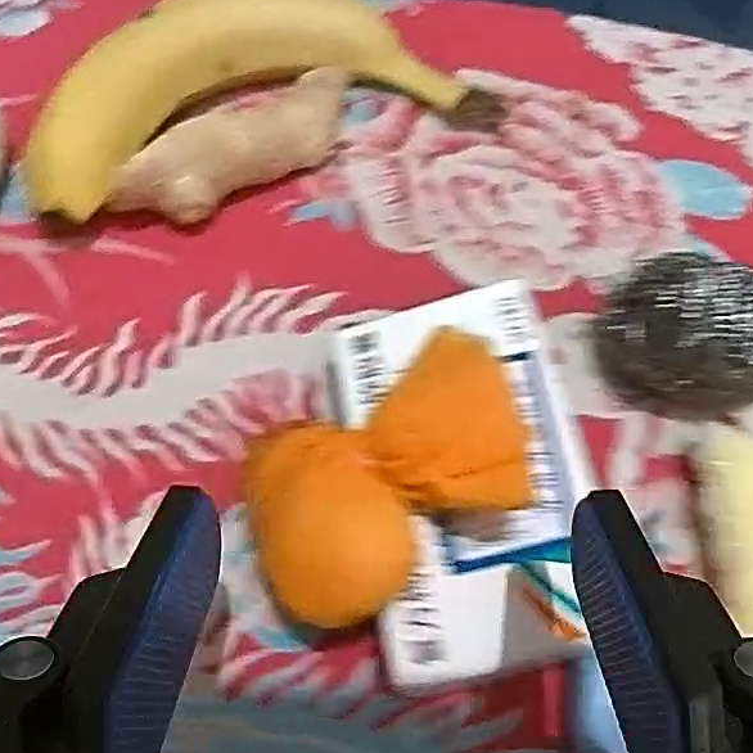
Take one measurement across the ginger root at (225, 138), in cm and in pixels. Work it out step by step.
True size: about 2.7 cm
Edge pixels: (211, 109), (249, 186)
Apparent size = sqrt((249 - 211)^2 + (186 - 109)^2) = 86 px
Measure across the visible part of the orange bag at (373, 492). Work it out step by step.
True size: about 5.9 cm
Edge pixels: (261, 560), (516, 406)
Apparent size = sqrt((516 - 261)^2 + (560 - 406)^2) = 298 px
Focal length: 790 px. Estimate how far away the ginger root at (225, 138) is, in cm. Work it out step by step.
Distance from the camera = focal length * true size / apparent size = 790 * 2.7 / 86 = 24.8 cm
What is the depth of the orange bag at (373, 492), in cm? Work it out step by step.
Distance from the camera = focal length * true size / apparent size = 790 * 5.9 / 298 = 15.6 cm
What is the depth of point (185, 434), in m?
0.193
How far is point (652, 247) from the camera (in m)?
0.257
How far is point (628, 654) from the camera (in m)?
0.088
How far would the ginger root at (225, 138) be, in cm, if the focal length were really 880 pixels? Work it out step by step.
Distance from the camera = focal length * true size / apparent size = 880 * 2.7 / 86 = 27.6 cm
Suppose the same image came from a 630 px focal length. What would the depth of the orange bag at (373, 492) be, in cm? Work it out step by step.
Distance from the camera = focal length * true size / apparent size = 630 * 5.9 / 298 = 12.5 cm
